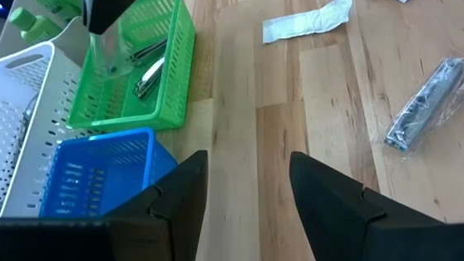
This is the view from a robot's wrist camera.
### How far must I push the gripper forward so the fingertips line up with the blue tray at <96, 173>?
~144 millimeters

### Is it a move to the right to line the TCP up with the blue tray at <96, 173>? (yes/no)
No

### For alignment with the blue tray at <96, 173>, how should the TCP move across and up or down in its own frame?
145 millimeters left / 89 millimeters down

